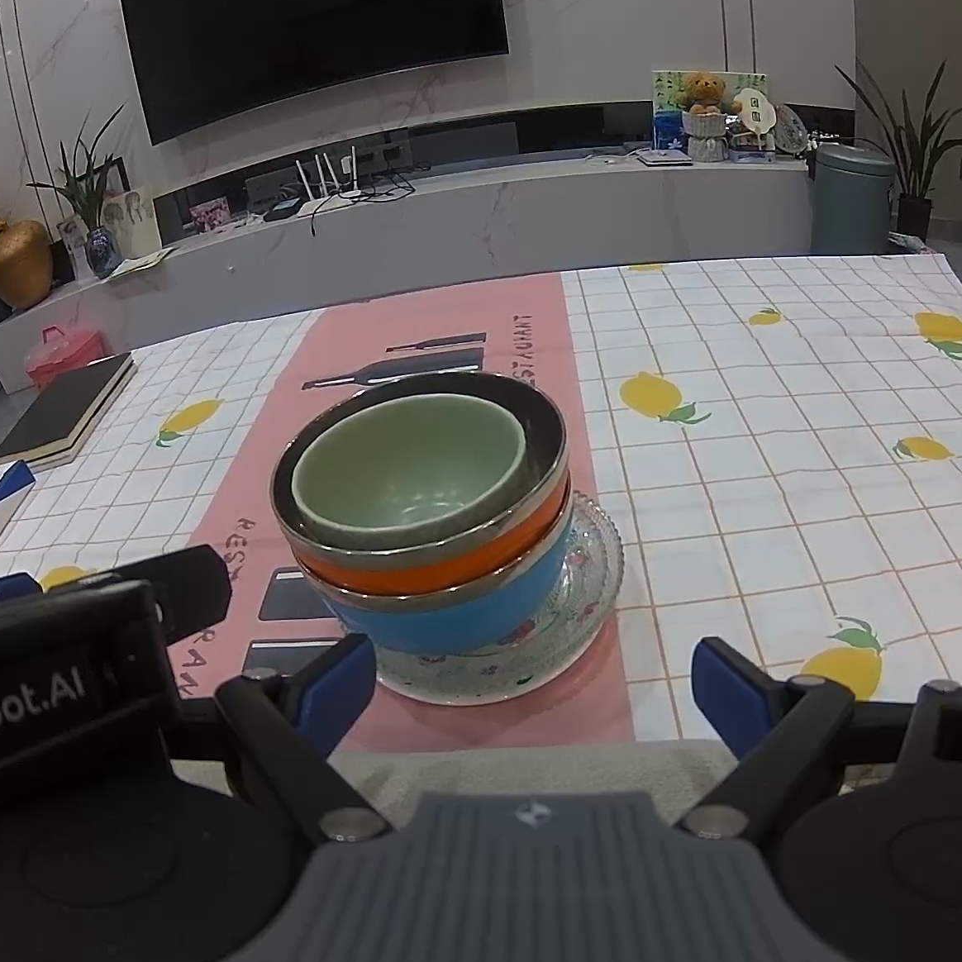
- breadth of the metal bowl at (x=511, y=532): 11.5 cm
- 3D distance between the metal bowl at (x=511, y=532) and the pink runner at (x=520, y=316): 43.5 cm
